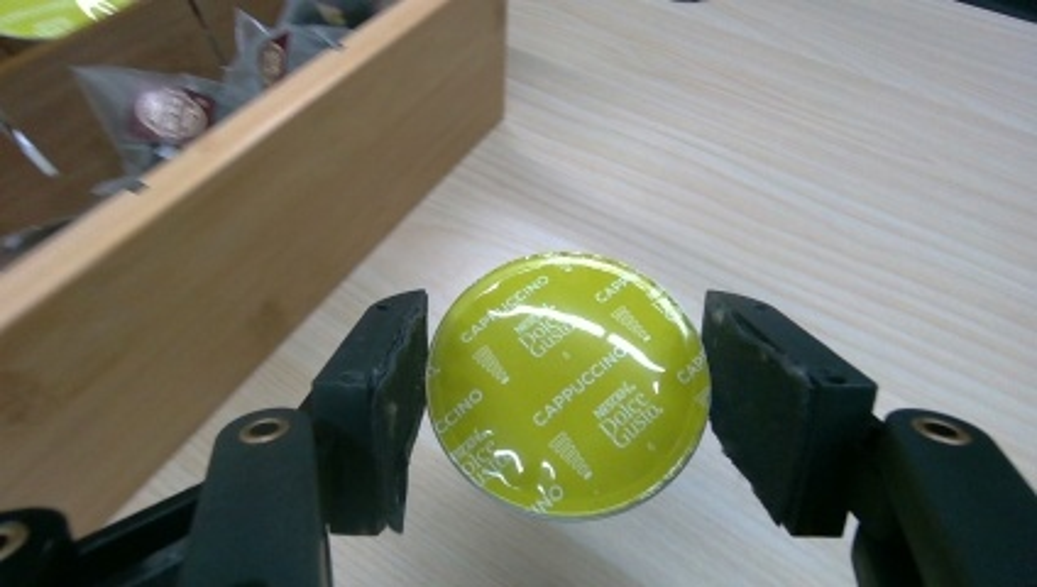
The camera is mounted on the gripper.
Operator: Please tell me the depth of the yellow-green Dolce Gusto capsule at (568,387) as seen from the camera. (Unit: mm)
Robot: 87
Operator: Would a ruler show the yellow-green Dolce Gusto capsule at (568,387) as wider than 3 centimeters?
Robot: yes
